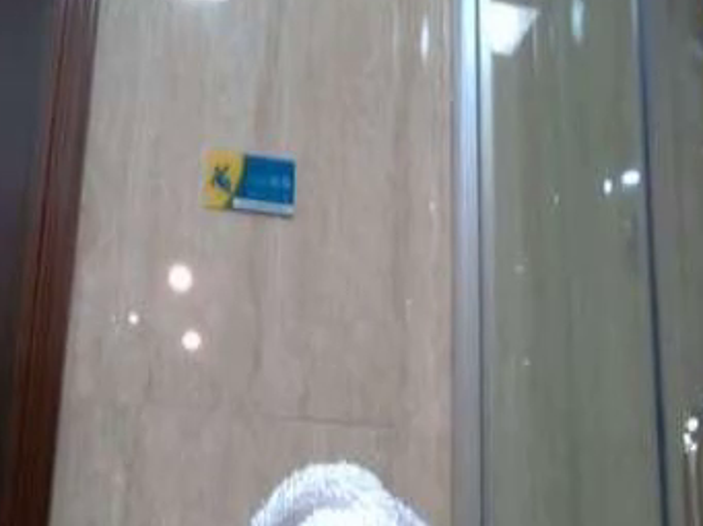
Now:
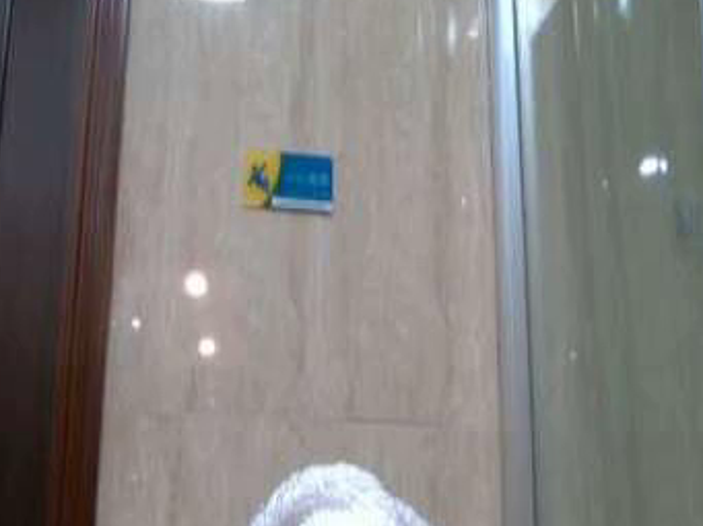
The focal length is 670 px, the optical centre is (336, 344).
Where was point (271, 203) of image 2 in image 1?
[232, 204]
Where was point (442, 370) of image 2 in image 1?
[396, 373]
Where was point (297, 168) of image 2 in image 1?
[260, 170]
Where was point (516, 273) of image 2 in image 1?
[471, 282]
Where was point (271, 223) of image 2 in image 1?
[232, 224]
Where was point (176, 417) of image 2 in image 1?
[133, 410]
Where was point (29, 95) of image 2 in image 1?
out of view
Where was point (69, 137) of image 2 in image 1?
[34, 131]
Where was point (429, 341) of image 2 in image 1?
[385, 345]
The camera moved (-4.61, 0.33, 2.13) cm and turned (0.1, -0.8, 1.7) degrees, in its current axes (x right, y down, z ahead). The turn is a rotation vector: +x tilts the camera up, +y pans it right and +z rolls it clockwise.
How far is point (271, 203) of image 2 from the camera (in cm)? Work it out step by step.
Same point in image 1: (232, 204)
Lens distortion: small, but non-square pixels can throw off triangulation
Estimated depth ≈ 91.4 cm
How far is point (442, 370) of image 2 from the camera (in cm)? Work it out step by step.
Same point in image 1: (396, 373)
Lens distortion: small
Without the rotation = (396, 373) rotated by (-0.1, 0.8, -1.7) degrees = (406, 372)
Disparity in x = 406 - 442 = -36 px
Pixels from centre = 406 - 336 = 70 px
Depth = (focal length × move right - pixels from centre × move ahead) / disparity = (670 × (-4.61) - 70 × 2.13) / (-36) = (-3088.7 - 149.1) / (-36) = -3237.8 / (-36) = 89.9 cm
